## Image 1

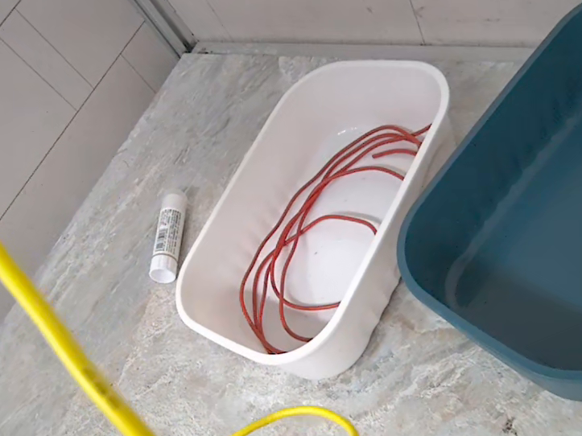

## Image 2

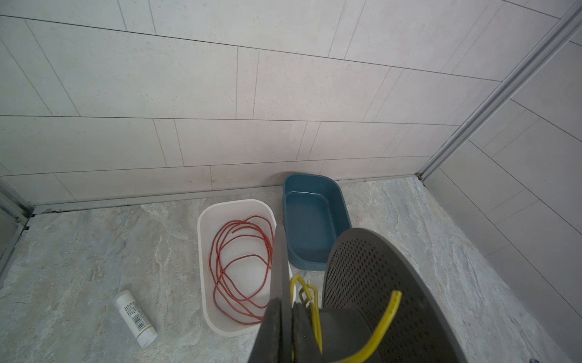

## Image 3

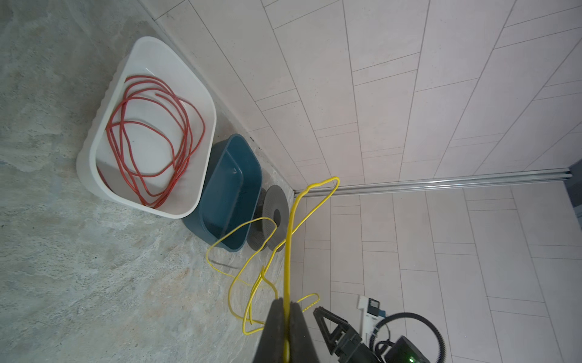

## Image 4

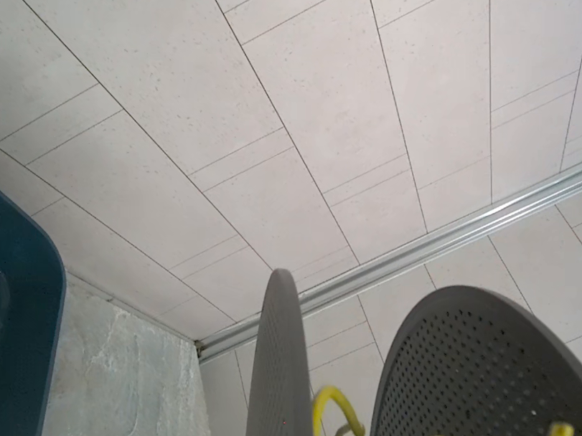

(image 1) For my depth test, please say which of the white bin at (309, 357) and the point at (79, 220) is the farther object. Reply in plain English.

I think the point at (79, 220).

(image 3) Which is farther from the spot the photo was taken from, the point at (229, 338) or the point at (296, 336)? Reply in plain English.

Farther: the point at (229, 338)

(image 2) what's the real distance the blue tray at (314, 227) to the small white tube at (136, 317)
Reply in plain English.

Straight line: 0.406 metres.

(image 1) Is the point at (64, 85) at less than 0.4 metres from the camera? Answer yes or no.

No.

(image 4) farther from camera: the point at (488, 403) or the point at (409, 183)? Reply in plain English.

The point at (409, 183) is deeper.

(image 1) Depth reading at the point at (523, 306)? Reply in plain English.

0.340 metres from the camera.

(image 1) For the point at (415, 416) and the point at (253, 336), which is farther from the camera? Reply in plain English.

The point at (253, 336), I'd say.

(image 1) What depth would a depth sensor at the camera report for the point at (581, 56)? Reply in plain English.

That's 0.384 metres.

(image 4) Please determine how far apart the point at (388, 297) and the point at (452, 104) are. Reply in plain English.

approx 0.371 metres

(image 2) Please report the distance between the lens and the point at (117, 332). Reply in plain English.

About 0.342 metres from the camera.

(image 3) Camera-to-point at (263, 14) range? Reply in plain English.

That's 0.375 metres.

